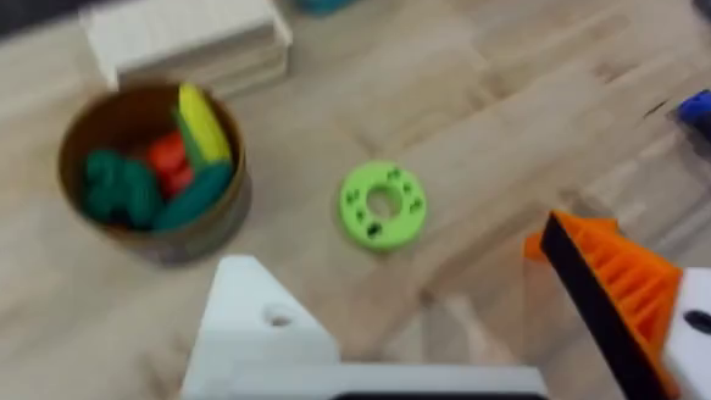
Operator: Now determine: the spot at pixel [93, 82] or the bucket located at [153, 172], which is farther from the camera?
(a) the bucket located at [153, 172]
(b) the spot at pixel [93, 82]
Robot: b
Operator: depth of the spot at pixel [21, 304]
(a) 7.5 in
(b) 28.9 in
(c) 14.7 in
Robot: c
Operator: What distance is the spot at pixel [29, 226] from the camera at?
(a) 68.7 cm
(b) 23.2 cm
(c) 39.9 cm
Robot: c
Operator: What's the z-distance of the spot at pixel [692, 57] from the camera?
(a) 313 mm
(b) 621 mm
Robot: b
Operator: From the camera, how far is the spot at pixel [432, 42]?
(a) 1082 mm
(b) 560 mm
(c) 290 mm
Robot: b
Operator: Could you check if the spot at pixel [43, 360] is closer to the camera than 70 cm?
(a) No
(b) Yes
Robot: b
